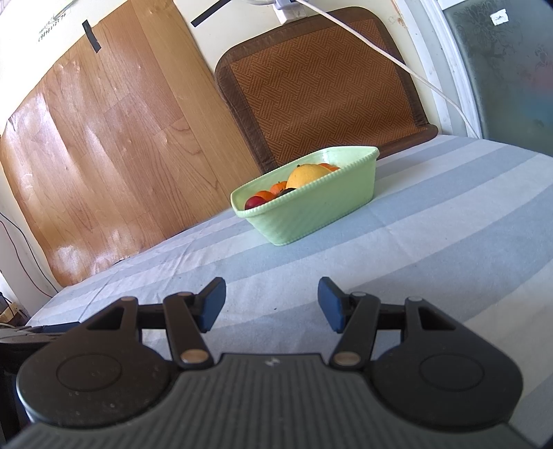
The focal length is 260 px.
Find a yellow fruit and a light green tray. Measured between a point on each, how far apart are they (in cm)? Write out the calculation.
Yellow fruit: pixel (306, 173), depth ≈ 27.5 cm
Light green tray: pixel (296, 214), depth ≈ 25.3 cm
Offset across the image ≈ 4.7 cm
Depth offset = 27.5 − 25.3 = 2.2 cm
Distance = √(offset across the image² + depth offset²) = √(4.7² + 2.2²) = 5.2 cm
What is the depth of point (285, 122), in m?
0.477
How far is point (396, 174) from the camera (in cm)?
31.2
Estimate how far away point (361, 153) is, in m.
0.298
